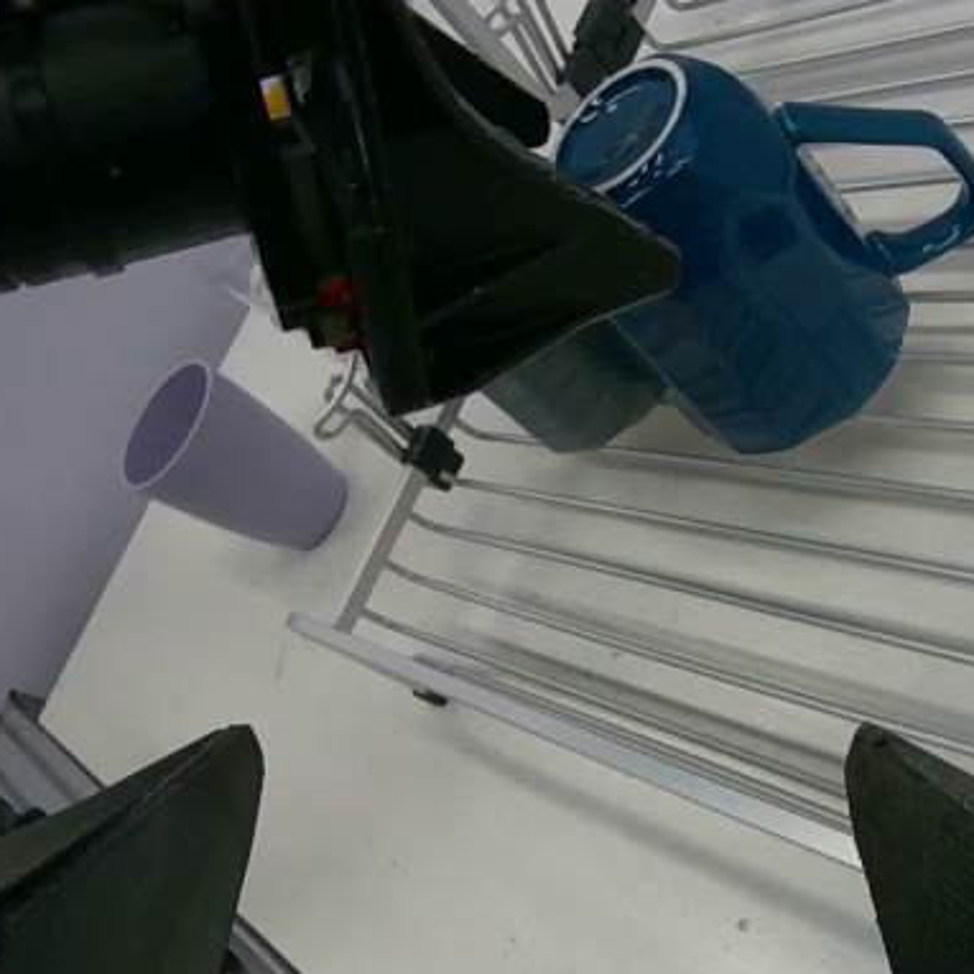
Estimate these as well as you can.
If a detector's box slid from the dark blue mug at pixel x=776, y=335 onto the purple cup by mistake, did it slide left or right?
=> left
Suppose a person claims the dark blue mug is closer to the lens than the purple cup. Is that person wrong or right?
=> right
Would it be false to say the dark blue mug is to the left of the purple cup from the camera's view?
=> yes
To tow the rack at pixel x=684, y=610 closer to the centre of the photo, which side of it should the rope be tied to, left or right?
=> left
